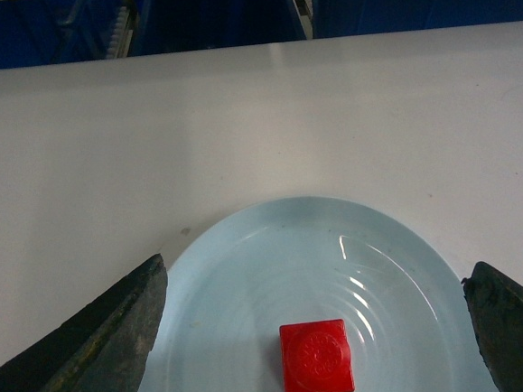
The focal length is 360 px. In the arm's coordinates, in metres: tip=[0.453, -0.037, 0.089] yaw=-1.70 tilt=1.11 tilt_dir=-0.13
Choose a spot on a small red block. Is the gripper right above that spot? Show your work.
Small red block: pixel (318, 358)
Where the gripper would land: (303, 323)
Gap right in the image ~ 0.006 m
Gap up in the image ~ -0.013 m
Image right, in the arm's axes = (cos(yaw), sin(yaw)) = (cos(-1.70), sin(-1.70)) = (-0.129, -0.992)
Image up, in the arm's axes = (-sin(yaw), cos(yaw)) = (0.992, -0.129)
Move = gap right * image right + gap up * image up = 0.006 * (-0.129, -0.992) + (-0.013) * (0.992, -0.129) = (-0.014, -0.004) m
Target = tip + move = (0.453, -0.037) + (-0.014, -0.004) = (0.439, -0.041) m
Distance to move = sqrt((-0.014)**2 + (-0.004)**2) = 0.015 m
Lined up (within 0.02 m)? 0.015 < 0.02, so yes
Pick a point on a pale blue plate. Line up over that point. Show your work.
Pale blue plate: pixel (261, 325)
Where the gripper would land: (303, 323)
Gap right in the image ~ -0.021 m
Gap up in the image ~ 0.009 m
Image right, in the arm's axes = (cos(yaw), sin(yaw)) = (cos(-1.70), sin(-1.70)) = (-0.129, -0.992)
Image up, in the arm's axes = (-sin(yaw), cos(yaw)) = (0.992, -0.129)
Move = gap right * image right + gap up * image up = -0.021 * (-0.129, -0.992) + 0.009 * (0.992, -0.129) = (0.012, 0.020) m
Target = tip + move = (0.453, -0.037) + (0.012, 0.020) = (0.465, -0.017) m
Distance to move = sqrt(0.012**2 + 0.020**2) = 0.023 m
Already lined up (within 0.02 m)? 0.023 >= 0.02, so no
